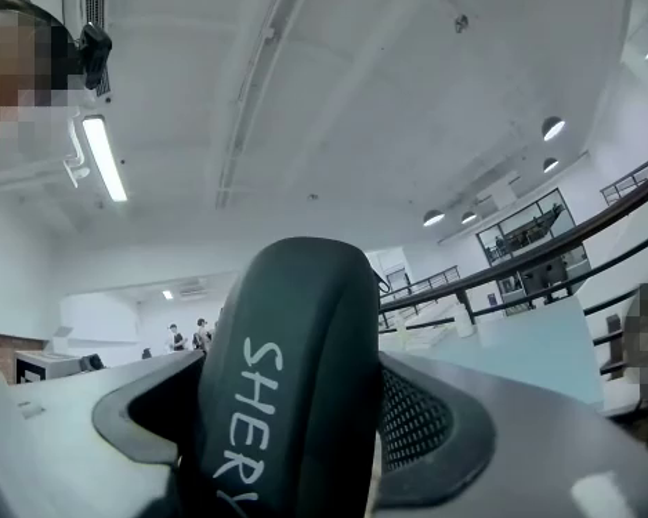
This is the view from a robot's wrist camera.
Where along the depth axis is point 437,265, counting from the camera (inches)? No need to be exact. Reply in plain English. Point 437,265 has a depth from the camera of 307 inches.
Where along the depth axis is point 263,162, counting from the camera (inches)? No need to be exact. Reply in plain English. Point 263,162 has a depth from the camera of 128 inches.
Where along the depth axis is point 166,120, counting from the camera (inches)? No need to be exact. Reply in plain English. Point 166,120 has a depth from the camera of 68 inches.
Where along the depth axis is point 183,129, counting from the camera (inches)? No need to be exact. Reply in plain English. Point 183,129 has a depth from the camera of 76 inches.
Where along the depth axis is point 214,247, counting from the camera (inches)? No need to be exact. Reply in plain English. Point 214,247 has a depth from the camera of 135 inches.
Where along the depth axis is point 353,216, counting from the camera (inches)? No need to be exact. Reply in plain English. Point 353,216 has a depth from the camera of 217 inches.
